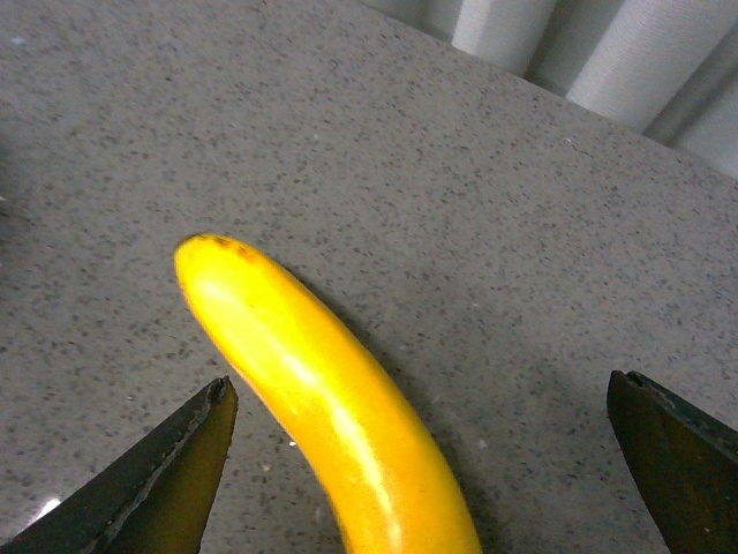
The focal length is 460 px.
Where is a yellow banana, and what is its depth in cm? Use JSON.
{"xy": [385, 476], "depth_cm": 12.8}
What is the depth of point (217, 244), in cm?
16.3
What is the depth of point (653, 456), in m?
0.086
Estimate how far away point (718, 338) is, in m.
0.190
